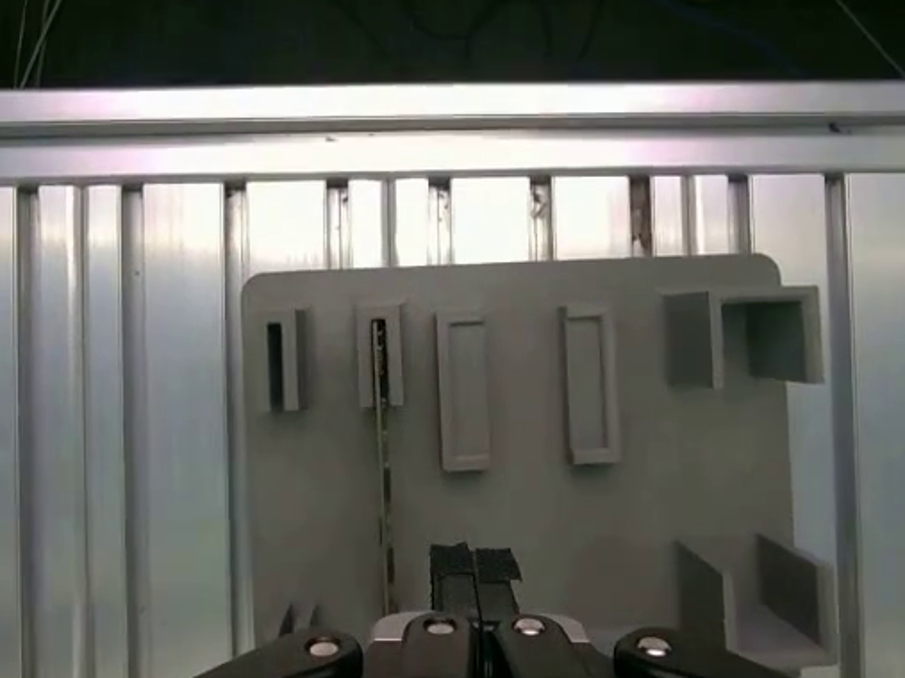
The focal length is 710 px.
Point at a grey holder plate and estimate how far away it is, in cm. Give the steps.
Position in the image: (589, 414)
Edges: (251, 479), (788, 460)
Size in pixels = √((788 - 251)² + (479 - 460)²) = 537 px
True size ≈ 20.6 cm
Depth = focal length × true size / size in pixels = 710 × 20.6 / 537 = 27.2 cm
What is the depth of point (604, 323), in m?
0.259
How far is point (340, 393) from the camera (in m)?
0.266
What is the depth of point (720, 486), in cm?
27.0
